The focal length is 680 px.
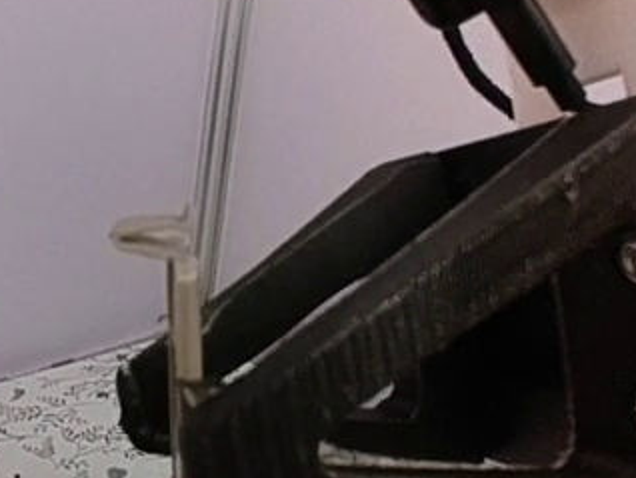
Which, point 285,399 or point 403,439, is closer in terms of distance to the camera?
point 285,399

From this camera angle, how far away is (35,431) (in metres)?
0.60

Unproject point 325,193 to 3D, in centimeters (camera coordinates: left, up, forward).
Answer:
(-0.8, 5.5, 81.7)

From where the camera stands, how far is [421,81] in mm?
726

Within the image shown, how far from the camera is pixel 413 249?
0.09 meters

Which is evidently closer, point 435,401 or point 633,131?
point 633,131

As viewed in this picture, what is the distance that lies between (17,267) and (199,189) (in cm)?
28.2

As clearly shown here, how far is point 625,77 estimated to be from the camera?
123mm

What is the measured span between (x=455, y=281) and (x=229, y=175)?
32.66 inches

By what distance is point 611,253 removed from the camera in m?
0.09

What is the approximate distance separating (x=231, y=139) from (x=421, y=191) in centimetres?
76.9

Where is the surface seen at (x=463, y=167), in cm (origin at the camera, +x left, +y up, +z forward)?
(-2.8, 1.4, 13.1)

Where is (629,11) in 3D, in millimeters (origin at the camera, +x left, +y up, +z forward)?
(-61, 42, 117)

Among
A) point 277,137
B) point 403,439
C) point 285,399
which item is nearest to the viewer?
point 285,399

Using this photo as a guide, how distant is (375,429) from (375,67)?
2.198 ft

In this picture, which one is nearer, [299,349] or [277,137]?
[299,349]

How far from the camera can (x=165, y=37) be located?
769mm

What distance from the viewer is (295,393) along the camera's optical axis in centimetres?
7.6

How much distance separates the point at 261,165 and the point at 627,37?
75.9 cm

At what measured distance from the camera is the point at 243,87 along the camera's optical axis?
863mm

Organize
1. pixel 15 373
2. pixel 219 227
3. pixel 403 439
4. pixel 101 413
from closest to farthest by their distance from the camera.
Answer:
pixel 403 439, pixel 101 413, pixel 15 373, pixel 219 227

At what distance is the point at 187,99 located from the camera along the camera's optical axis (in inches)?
32.56

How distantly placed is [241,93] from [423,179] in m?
0.76
